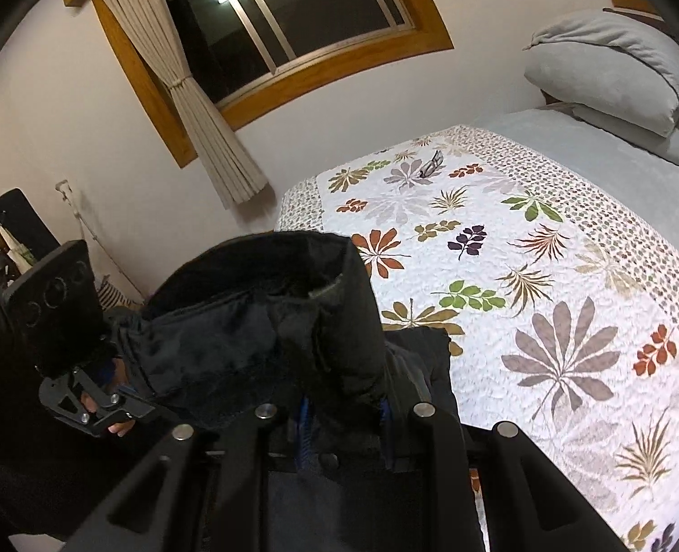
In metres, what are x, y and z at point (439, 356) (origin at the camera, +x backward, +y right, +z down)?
(-0.319, 0.124, 0.099)

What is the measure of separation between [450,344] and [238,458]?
13.29 inches

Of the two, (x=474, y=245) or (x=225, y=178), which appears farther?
(x=225, y=178)

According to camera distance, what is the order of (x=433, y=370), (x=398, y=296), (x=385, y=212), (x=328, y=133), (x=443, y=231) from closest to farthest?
(x=433, y=370) < (x=398, y=296) < (x=443, y=231) < (x=385, y=212) < (x=328, y=133)

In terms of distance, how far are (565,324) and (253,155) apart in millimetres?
1537

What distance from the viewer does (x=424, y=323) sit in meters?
0.383

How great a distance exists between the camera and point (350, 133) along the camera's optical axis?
1372mm

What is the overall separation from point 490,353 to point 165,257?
6.469 ft

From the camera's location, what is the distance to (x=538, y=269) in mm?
368

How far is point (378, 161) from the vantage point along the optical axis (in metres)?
0.864

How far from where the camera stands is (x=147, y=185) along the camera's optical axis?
1.368 m

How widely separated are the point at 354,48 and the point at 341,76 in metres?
0.189

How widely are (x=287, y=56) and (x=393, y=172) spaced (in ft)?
3.454

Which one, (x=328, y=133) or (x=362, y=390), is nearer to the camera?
(x=362, y=390)

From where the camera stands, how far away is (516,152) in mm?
617

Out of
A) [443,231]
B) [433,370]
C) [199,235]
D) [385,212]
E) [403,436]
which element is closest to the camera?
[403,436]

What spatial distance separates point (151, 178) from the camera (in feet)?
4.420

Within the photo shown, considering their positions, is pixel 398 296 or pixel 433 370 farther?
pixel 398 296

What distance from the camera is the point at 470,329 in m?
0.348

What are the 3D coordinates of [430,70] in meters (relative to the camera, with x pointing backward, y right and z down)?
(-1.168, 0.492, -1.144)

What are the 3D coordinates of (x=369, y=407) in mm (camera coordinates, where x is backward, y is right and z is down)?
(-91, 11, 47)

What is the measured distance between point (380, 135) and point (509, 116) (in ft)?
2.390

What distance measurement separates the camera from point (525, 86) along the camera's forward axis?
1.166m
